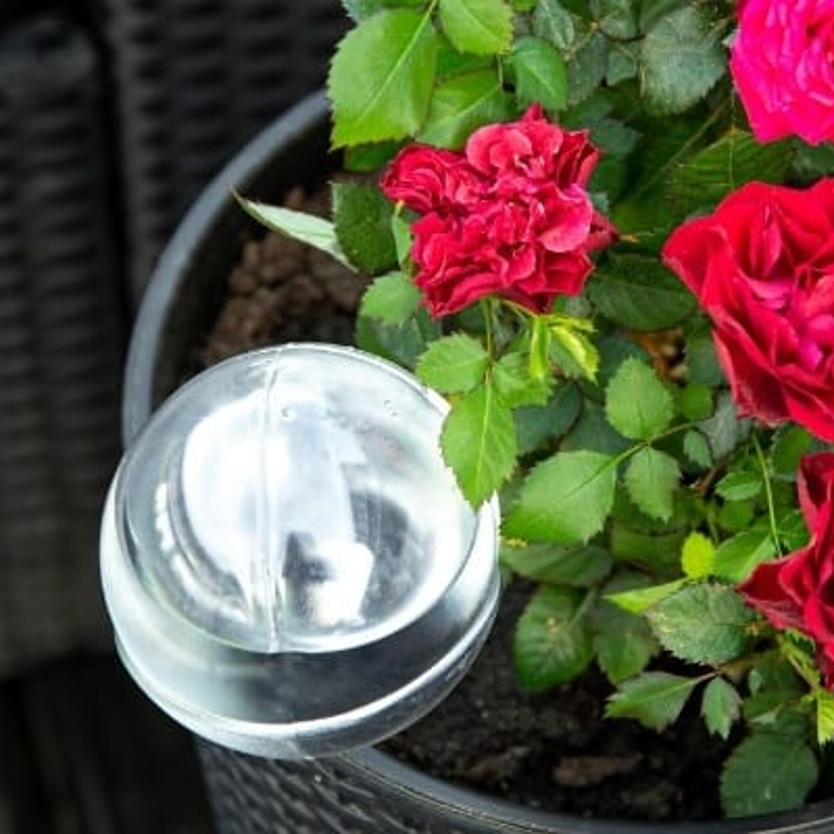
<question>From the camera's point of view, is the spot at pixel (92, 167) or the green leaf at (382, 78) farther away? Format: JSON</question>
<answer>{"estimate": "spot at pixel (92, 167)"}</answer>
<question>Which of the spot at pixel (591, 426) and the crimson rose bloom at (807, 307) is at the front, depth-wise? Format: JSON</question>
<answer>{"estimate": "crimson rose bloom at (807, 307)"}</answer>
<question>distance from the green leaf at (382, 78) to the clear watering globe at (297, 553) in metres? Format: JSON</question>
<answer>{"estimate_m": 0.099}</answer>
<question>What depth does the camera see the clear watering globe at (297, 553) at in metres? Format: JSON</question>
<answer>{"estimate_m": 0.570}</answer>
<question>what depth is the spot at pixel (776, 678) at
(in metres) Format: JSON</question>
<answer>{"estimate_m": 0.639}</answer>
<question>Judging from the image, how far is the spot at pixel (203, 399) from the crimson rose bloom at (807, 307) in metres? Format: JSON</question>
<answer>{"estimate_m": 0.139}</answer>
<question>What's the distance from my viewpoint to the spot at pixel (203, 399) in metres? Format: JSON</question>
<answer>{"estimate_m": 0.587}</answer>
